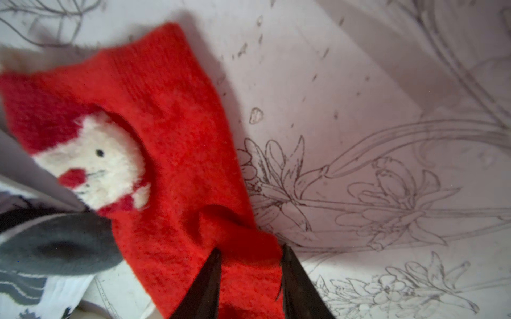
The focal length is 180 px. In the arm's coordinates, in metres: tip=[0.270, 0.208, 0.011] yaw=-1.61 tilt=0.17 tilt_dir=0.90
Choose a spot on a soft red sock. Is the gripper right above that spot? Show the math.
Soft red sock: at (144, 81)
Spot straight below the gripper: (251, 258)
Offset right in the picture ~ -0.037 m
Offset up in the picture ~ 0.082 m
Picture right, in the arm's axes = (cos(yaw), sin(yaw)) = (cos(-1.61), sin(-1.61)) = (-0.039, -0.999)
Picture up, in the arm's axes = (-sin(yaw), cos(yaw)) = (0.999, -0.039)
Move = offset right * picture right + offset up * picture up = -0.037 * (-0.039, -0.999) + 0.082 * (0.999, -0.039) = (0.083, 0.034) m
Goal = tip + move = (0.270, 0.208) + (0.083, 0.034) = (0.353, 0.242) m
Distance to move = sqrt(0.083**2 + 0.034**2) = 0.090 m
Lined up (within 0.02 m)? 0.090 >= 0.02, so no
